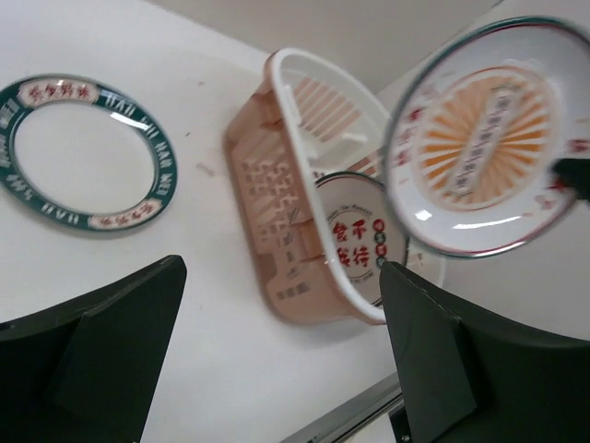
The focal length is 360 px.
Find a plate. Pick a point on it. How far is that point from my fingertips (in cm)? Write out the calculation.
Where the fingertips would meet: pixel (280, 265), depth ≈ 14.9 cm
Plate: pixel (496, 108), depth ≈ 29.6 cm
Ahead = object depth − fingertip depth = 29.6 − 14.9 = 14.7 cm
Right of the fingertips ≈ 17.2 cm
Down from the fingertips ≈ -11.2 cm
Total distance = √(ahead² + right² + down²) = √(14.7² + 17.2² + (-11.2)²) = 25.2 cm
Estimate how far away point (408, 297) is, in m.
0.11
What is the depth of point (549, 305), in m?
0.76
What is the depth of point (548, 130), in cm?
30.6
